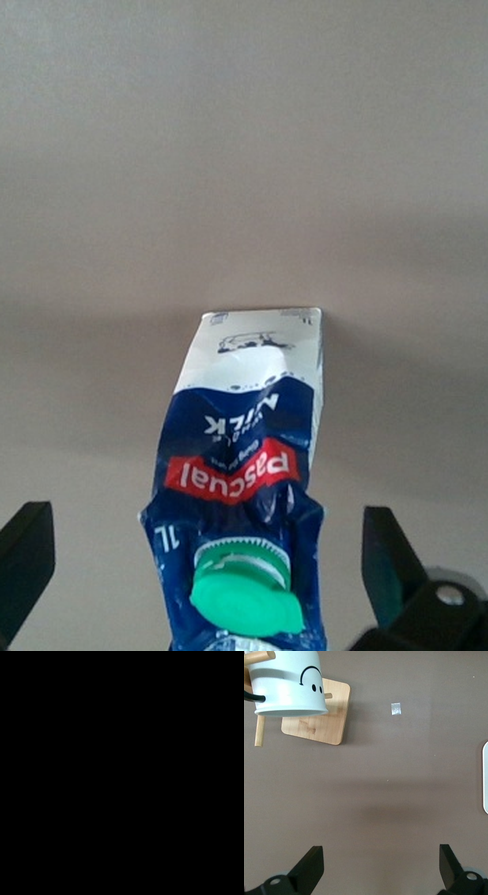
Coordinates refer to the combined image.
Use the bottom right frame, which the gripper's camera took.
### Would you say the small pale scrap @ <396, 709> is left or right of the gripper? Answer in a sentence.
Horizontally, the small pale scrap @ <396, 709> is offset from the gripper to the right.

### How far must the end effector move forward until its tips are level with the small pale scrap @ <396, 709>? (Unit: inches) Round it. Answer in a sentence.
The forward distance from the fingertips along the approach axis to the small pale scrap @ <396, 709> is 15 in.

